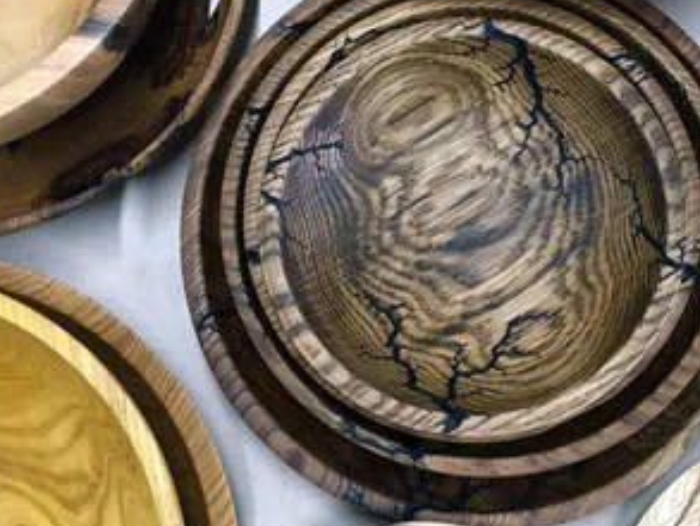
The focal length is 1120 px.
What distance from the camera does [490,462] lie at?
0.58 meters

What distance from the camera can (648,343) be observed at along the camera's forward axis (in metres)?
0.59

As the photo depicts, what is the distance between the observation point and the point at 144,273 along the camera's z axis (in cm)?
74

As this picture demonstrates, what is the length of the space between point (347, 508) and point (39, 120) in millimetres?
305

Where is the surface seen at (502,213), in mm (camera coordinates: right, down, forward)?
(96, -31, 696)

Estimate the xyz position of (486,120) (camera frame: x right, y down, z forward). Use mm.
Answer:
(86, -89, 697)

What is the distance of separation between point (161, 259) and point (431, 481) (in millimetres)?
242

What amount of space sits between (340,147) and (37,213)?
178 mm

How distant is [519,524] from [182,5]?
349mm

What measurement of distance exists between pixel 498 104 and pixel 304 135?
0.42 feet

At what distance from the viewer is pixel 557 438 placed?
0.61 m

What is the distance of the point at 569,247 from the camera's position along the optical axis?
0.68 m

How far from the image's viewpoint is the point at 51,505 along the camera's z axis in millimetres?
680

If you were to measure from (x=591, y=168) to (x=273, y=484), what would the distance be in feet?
0.91

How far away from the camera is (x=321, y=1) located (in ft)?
2.10

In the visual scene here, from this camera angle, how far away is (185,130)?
2.13 feet

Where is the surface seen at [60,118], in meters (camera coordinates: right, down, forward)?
(-0.17, -0.09, 0.67)

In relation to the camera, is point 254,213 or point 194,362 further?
point 194,362

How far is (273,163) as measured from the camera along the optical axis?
2.08 ft
